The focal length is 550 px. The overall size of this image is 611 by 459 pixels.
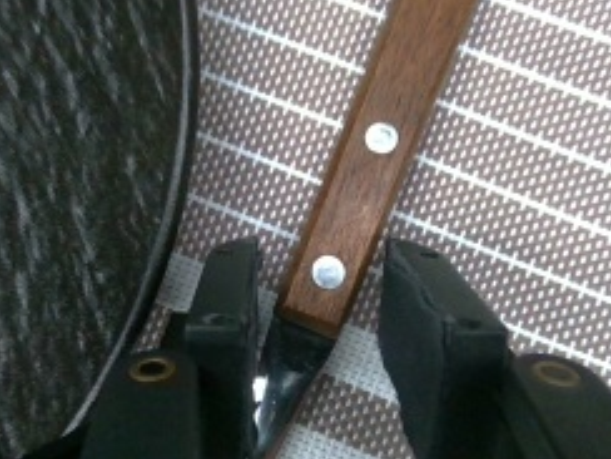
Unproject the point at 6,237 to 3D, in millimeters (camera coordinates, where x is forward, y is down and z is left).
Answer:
(103, 1, 59)

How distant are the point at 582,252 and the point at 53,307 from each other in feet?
0.353

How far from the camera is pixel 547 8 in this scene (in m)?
0.123

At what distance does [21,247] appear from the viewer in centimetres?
10.2

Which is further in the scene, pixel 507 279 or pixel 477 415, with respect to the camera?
pixel 507 279

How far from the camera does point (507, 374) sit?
6.8 centimetres

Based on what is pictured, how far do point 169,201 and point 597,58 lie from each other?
3.81 inches

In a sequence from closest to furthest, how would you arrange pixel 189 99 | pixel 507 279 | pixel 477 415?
pixel 477 415 → pixel 189 99 → pixel 507 279

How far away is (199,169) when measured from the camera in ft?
0.386

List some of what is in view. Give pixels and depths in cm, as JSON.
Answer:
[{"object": "fork", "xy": [371, 154], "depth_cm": 9.3}]

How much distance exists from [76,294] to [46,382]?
0.055ft

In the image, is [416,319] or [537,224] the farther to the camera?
[537,224]

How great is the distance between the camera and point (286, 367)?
0.089m

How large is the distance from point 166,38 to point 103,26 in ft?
0.046

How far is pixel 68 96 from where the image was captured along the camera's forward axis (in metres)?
0.103

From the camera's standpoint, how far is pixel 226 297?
0.239 ft

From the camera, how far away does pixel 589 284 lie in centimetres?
11.8

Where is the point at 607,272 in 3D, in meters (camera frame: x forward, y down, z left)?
(0.118, 0.009, -0.063)
